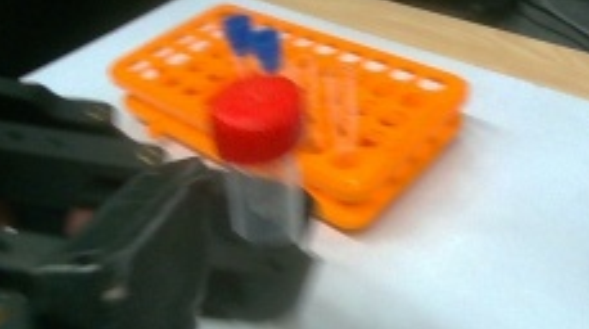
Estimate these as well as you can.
If pixels are streamed from the bottom row upward, does the blue cap at <263, 37> arrive before the red cap at <255, 119>?
no
Which side border of the image, right or left, has more space between it and the orange rack at <384, 101>?
left
